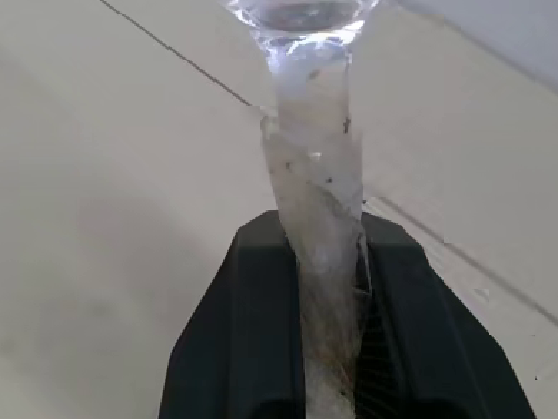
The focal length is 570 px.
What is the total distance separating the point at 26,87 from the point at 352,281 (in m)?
0.230

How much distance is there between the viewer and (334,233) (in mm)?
73

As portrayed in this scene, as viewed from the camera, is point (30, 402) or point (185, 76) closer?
point (30, 402)

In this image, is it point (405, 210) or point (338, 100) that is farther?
point (405, 210)

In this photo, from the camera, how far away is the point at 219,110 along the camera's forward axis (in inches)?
11.08

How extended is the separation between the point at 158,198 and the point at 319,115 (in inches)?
6.46

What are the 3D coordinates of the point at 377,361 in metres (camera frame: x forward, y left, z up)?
(0.067, -0.011, -0.018)

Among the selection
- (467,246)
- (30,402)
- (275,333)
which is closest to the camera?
(275,333)

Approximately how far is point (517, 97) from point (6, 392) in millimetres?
301

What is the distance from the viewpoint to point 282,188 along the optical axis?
75 mm

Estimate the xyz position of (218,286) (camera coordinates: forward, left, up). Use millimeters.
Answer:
(71, 8, -10)

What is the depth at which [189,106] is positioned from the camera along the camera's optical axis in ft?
0.913

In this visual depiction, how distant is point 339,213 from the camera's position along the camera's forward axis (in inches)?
2.87

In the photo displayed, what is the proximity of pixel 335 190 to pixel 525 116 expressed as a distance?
292 millimetres

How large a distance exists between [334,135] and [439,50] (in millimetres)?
296

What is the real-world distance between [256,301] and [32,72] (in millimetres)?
241

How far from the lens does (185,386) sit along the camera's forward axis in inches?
2.42

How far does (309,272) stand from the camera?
0.073 metres

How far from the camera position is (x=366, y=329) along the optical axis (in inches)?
2.84

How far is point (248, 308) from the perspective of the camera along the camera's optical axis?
6.5 centimetres

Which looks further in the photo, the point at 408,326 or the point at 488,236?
the point at 488,236

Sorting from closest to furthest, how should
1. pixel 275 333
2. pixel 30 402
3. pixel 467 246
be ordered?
pixel 275 333, pixel 30 402, pixel 467 246

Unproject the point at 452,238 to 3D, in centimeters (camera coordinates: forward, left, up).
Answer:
(27.1, -8.2, -1.3)
